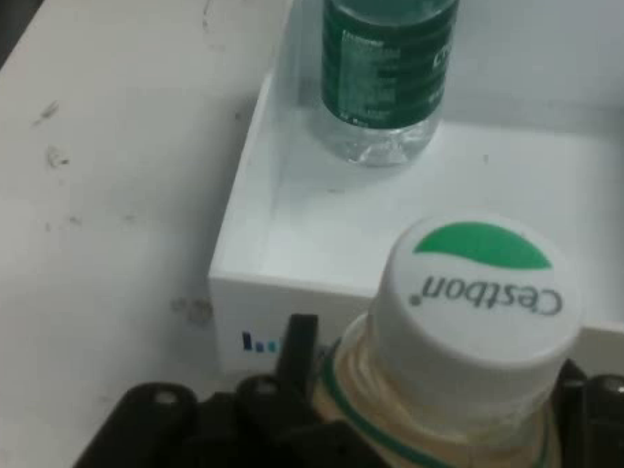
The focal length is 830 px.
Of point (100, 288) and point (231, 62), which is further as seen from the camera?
point (231, 62)

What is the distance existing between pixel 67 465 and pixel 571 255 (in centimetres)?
23.3

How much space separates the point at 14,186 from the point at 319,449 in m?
0.342

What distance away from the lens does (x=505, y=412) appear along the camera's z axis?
0.460 ft

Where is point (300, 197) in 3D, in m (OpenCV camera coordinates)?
(-0.006, -0.018, 0.403)

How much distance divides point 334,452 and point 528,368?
4.0 cm

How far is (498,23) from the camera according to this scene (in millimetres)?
410

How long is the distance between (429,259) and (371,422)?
0.031 m

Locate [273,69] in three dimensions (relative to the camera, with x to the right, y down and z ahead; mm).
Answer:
(-17, -70, 350)

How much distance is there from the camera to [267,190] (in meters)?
0.375

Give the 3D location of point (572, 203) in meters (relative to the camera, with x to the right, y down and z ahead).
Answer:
(0.123, -0.015, 0.400)

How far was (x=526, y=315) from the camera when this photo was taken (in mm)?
140

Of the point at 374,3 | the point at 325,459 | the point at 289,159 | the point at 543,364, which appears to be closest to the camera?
the point at 325,459

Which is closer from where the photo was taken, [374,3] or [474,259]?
[474,259]

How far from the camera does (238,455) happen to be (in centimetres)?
13.2

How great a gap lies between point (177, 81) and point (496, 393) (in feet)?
1.183

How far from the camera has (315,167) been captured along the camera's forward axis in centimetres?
41.5

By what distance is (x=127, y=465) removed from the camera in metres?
0.113

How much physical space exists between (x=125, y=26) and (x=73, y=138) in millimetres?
97

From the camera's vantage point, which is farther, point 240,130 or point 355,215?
point 240,130

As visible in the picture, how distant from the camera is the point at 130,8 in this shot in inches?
19.90

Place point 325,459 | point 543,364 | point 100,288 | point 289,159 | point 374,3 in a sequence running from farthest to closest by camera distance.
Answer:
point 289,159
point 100,288
point 374,3
point 543,364
point 325,459

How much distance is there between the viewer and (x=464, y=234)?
0.154m
